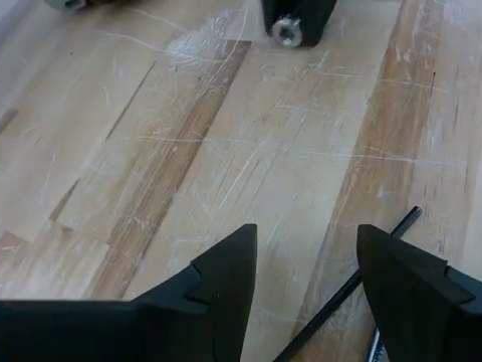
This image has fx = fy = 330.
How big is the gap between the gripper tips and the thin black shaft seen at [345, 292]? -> I'd put it at 23 mm.
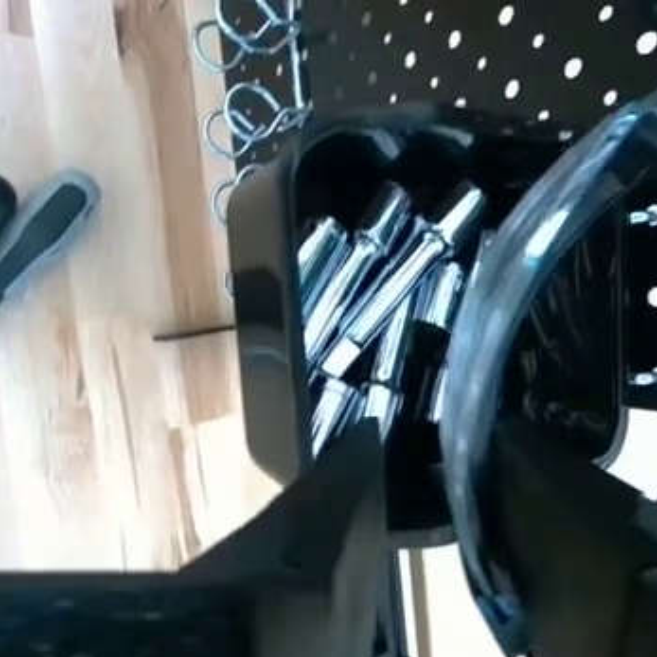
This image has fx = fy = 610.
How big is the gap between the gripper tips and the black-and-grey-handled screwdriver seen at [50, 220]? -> I'd put it at 290 mm.
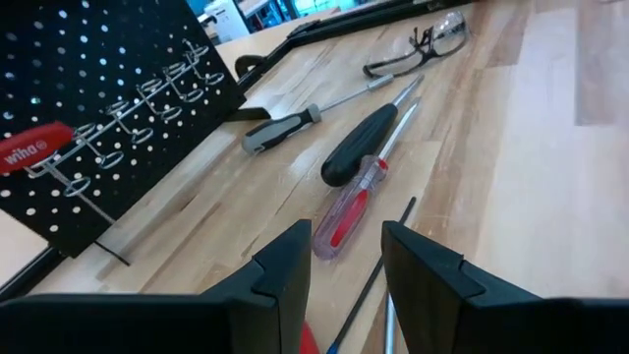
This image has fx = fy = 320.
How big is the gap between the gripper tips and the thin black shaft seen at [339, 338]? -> I'd put it at 107 mm.
